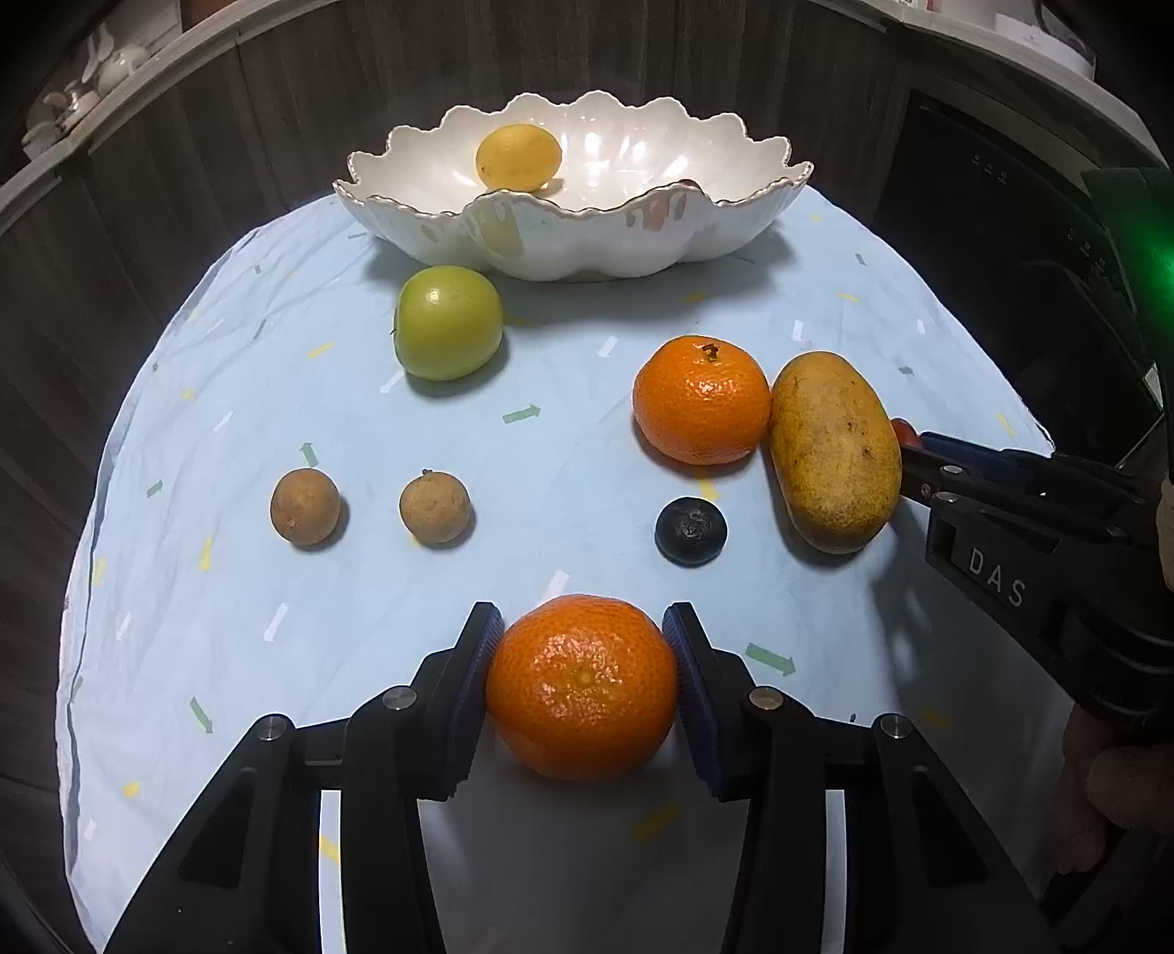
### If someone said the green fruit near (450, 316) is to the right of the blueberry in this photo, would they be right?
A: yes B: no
B

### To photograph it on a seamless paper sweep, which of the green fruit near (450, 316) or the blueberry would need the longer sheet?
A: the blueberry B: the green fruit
B

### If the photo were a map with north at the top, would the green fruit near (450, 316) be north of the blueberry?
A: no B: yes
B

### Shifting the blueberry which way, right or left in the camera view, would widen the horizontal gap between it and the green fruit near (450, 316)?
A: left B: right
B

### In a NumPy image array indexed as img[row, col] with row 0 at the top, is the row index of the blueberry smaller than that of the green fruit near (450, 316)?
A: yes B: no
B

